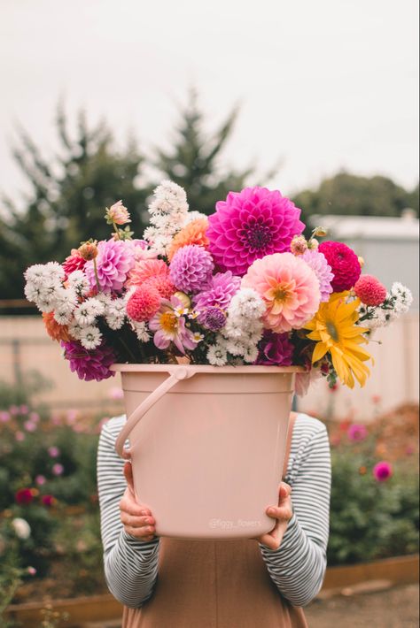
Before the grasp: does the striped long-sleeve shirt fit within a 100 centimetres grip aperture? Reply YES or NO.
YES
In the real world, how long is the bucket rim in cm? No need to be exact. Write numbers in words.
twenty-eight centimetres
Camera-to-bucket rim range in cm? No need to be exact. Write numbers in words.
one hundred sixty-two centimetres
Find the distance between the striped long-sleeve shirt and the camera. Report lengths in cm. No need to be exact. Write numbers in words.
one hundred ninety centimetres
How long would a straight line from the striped long-sleeve shirt @ (280, 562) to the bucket's curved handle grip @ (150, 403) be in cm? No need to be exact. Write numbers in words.
forty-four centimetres
Camera distance of the bucket's curved handle grip in cm? No need to be exact. Write numbers in words.
one hundred sixty-four centimetres
